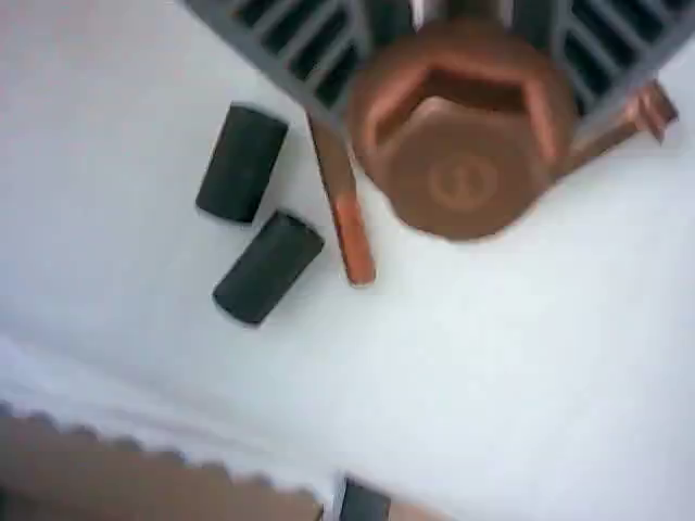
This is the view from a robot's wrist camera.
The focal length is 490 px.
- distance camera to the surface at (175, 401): 0.290 meters
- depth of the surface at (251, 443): 0.289 meters
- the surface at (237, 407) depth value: 0.292 meters
